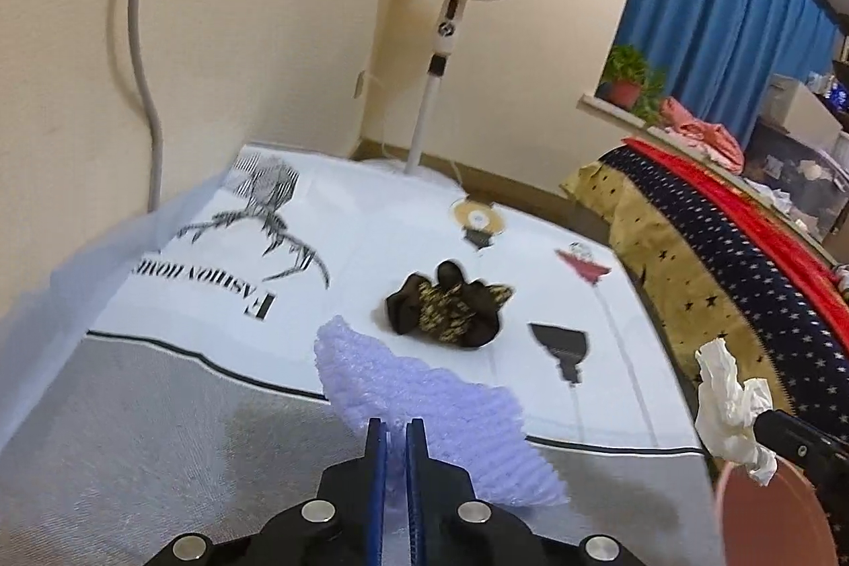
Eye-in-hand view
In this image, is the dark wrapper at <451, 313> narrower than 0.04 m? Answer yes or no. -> No
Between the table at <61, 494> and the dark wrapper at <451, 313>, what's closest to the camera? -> table
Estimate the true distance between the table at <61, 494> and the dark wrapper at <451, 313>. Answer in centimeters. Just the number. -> 27.1
